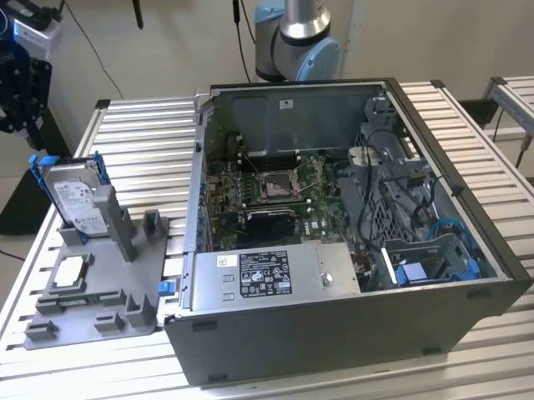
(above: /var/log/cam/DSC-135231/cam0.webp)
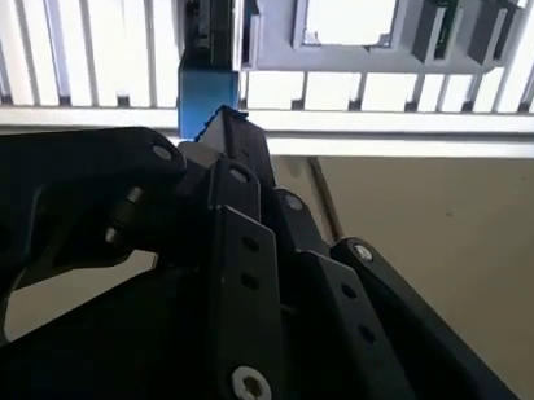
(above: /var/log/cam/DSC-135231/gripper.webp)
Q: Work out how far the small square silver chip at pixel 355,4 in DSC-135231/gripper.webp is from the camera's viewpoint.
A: 29.4 cm
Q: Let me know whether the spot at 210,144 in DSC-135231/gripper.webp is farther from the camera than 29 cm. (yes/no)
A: no
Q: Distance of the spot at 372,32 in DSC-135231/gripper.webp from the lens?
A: 30.4 cm
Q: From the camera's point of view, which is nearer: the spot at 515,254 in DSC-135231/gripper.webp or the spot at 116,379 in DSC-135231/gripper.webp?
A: the spot at 116,379 in DSC-135231/gripper.webp
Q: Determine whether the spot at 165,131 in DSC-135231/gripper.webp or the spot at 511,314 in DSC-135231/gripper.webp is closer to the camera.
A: the spot at 165,131 in DSC-135231/gripper.webp
